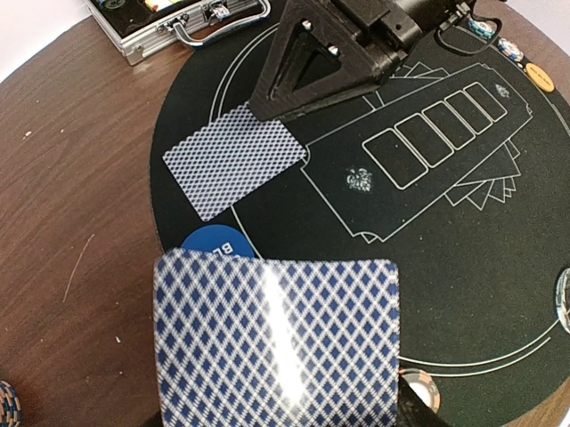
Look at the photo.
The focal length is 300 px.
Compute the depth of the surface at (423,374) in camera coordinates. Give it in centimeters. Use a full sentence.
Answer: The camera sees the surface at (423,374) at a depth of 15.1 cm.
How far into the scene is the surface at (59,106), counting from the camera? Give it in centimeters. Use a full sentence.
Answer: The distance from the camera to the surface at (59,106) is 22.7 cm.
Give me the range from the camera to the surface at (519,84). Give it in centimeters. Use a full sentence.
Answer: Seen from the camera, the surface at (519,84) lies at a depth of 26.0 cm.
How far away from the viewer does the surface at (157,120) sit? Give it in centimeters. Use a full sentence.
Answer: The estimated depth of the surface at (157,120) from the camera is 21.6 cm.
please estimate depth for the surface at (346,110)
Give it in centimeters. Use a full sentence.
Answer: In this image, the depth of the surface at (346,110) is roughly 22.4 cm.
Is the surface at (483,374) less than 7 cm from the camera?
Answer: no
